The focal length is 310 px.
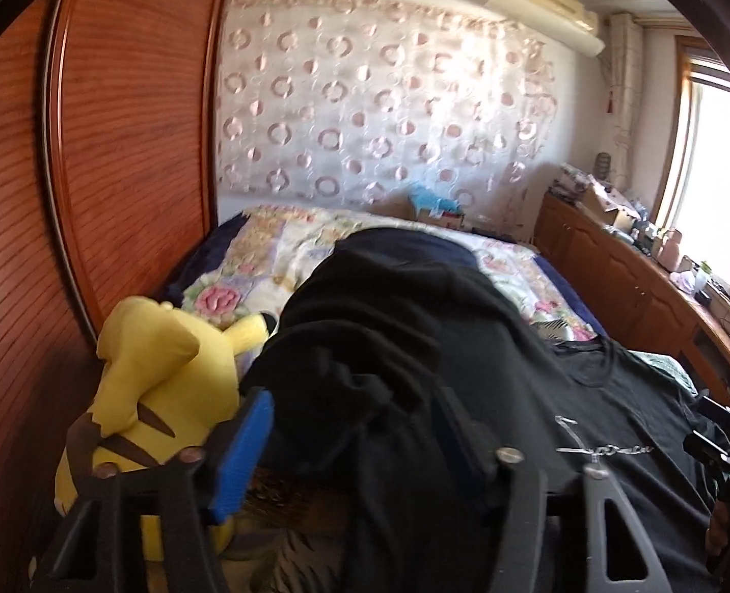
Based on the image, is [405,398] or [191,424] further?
[191,424]

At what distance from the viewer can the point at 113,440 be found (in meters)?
0.222

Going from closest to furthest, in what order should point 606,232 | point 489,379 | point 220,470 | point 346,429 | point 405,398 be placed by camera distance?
point 220,470, point 346,429, point 405,398, point 489,379, point 606,232

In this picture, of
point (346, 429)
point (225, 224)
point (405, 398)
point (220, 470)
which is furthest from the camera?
point (225, 224)

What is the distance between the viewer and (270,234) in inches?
39.82

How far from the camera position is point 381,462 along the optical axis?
0.145 metres

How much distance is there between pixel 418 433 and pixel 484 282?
0.151 meters

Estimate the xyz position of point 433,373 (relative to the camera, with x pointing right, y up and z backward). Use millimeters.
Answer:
(44, -48, -192)

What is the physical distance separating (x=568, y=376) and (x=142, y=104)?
93.8 centimetres

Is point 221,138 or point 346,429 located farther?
point 221,138

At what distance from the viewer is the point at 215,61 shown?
0.729 meters

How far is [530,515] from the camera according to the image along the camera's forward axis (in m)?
0.049

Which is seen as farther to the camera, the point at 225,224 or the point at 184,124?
the point at 225,224

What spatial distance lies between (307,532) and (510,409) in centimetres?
15.0

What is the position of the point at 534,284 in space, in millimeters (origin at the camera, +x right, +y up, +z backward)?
(664, 57, -1105)

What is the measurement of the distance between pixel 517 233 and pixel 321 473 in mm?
2272

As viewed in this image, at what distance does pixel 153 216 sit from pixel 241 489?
826 millimetres

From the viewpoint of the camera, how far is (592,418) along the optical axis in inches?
9.65

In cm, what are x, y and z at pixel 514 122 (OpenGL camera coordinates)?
(95.9, 112.1, -161.8)

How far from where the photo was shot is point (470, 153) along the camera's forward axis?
5.754 feet

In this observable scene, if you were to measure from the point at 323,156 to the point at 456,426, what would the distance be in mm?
1919

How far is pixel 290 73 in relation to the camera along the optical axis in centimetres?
145.8

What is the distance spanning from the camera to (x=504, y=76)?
1457 mm
